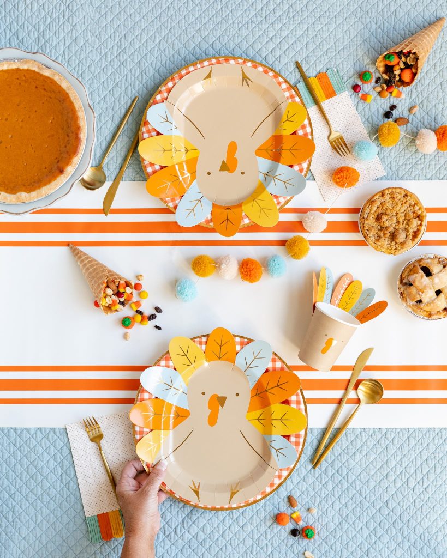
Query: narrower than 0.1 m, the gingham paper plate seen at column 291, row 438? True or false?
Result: False.
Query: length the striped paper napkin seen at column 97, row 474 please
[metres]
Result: 0.200 m.
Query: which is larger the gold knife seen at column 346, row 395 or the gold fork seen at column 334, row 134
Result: The gold knife.
